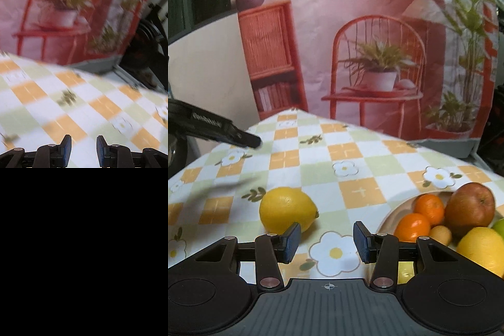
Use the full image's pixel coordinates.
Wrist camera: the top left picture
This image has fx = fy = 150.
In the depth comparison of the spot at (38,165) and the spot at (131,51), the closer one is the spot at (38,165).
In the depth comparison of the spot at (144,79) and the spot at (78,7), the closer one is the spot at (78,7).
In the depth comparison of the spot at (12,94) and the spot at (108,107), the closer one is the spot at (12,94).
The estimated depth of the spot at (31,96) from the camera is 11.4 inches.
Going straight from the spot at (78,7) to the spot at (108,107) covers 23.4 inches.
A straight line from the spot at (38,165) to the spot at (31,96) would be 9.1 inches long.
